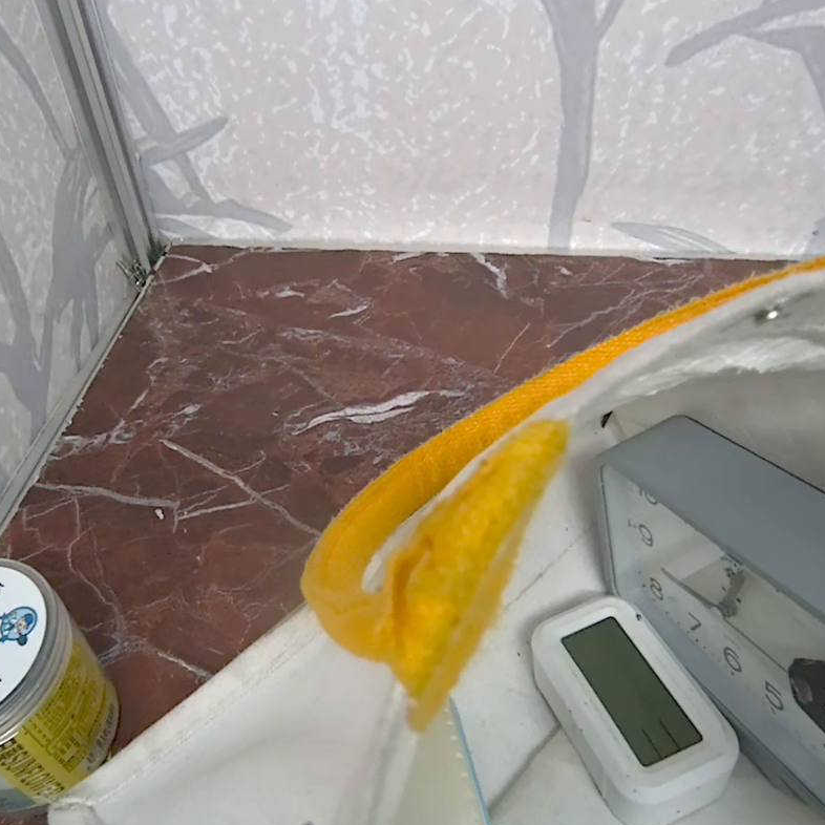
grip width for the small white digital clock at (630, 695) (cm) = 5.8
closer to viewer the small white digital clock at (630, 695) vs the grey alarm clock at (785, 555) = grey alarm clock
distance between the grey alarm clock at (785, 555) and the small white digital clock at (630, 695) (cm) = 9.5
